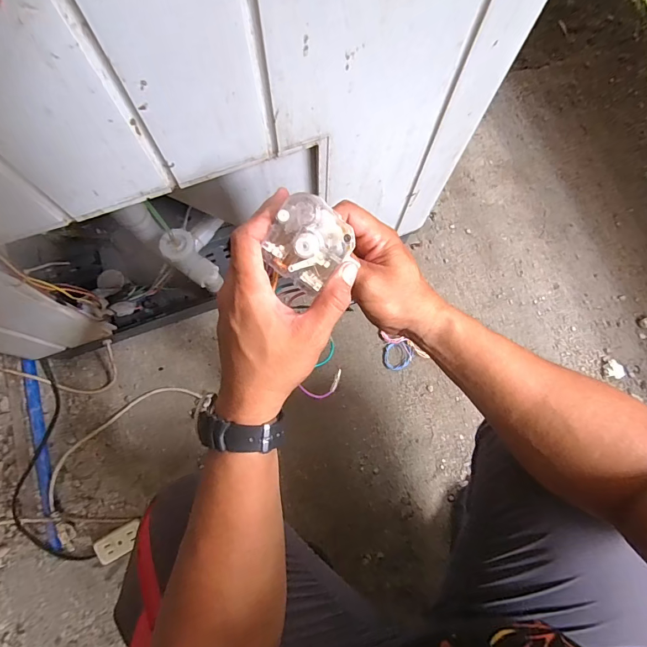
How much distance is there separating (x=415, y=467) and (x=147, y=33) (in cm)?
73.0

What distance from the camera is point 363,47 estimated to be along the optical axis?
0.33m

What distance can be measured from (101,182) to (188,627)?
369 mm

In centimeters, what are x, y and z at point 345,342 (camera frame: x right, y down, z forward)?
(4.5, 4.0, 80.6)

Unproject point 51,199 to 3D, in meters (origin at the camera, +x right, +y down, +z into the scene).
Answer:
(-0.242, -0.109, 0.353)

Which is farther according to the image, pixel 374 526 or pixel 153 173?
pixel 374 526

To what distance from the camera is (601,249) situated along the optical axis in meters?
0.87

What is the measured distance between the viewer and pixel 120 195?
377mm

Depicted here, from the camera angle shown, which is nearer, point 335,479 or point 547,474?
point 547,474

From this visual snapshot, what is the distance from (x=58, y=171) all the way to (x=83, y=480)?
620mm

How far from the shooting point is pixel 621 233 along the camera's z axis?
0.87 m

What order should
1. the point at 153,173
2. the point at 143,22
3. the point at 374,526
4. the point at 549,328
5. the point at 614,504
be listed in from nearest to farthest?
the point at 143,22 < the point at 614,504 < the point at 153,173 < the point at 374,526 < the point at 549,328

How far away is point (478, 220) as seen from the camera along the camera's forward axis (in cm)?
88.4

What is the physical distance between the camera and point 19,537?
66.9 centimetres

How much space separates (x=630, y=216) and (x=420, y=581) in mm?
878

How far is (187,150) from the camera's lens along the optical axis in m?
0.36

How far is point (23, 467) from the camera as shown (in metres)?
0.72

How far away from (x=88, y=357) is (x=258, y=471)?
64.9 cm

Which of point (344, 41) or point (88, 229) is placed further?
point (88, 229)

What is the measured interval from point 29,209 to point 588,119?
114.7 centimetres

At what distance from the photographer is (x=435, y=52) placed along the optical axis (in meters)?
0.36

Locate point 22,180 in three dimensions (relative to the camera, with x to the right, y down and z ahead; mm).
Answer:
(-247, -117, 327)

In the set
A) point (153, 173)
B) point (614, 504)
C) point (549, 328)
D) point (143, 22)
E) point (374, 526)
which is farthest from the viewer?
point (549, 328)
